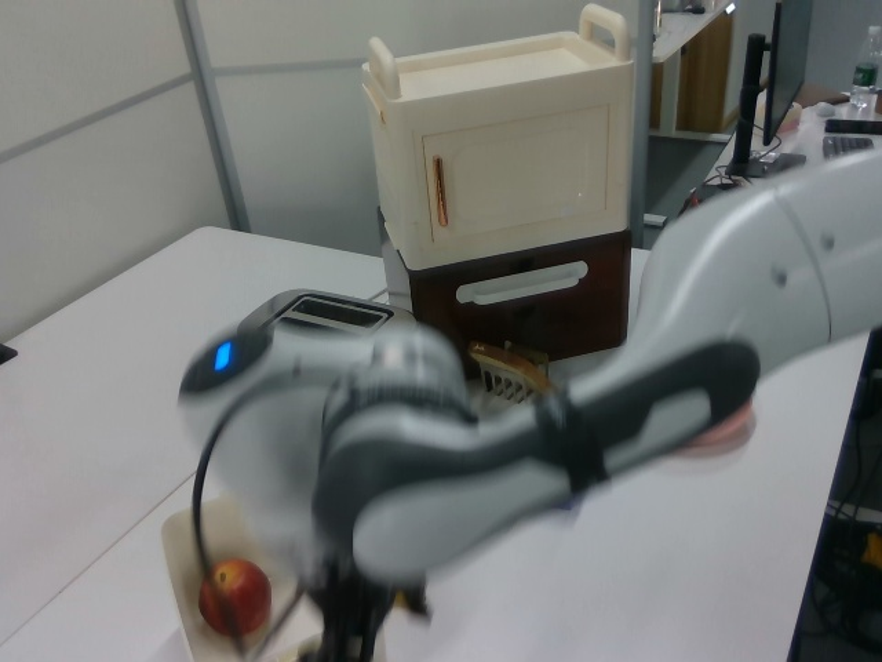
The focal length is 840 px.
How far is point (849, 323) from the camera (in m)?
0.478
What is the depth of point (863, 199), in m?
0.465
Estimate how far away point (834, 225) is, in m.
0.463
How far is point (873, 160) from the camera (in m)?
0.481
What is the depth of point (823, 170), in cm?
48.7
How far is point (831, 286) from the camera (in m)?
0.464
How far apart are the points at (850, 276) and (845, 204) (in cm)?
4.0
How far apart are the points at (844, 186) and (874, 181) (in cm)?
1.6
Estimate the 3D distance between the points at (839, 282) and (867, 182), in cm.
5.9
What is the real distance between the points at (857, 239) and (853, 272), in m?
0.018
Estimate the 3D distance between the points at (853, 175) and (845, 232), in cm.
3.8
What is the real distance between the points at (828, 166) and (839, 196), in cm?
3.0
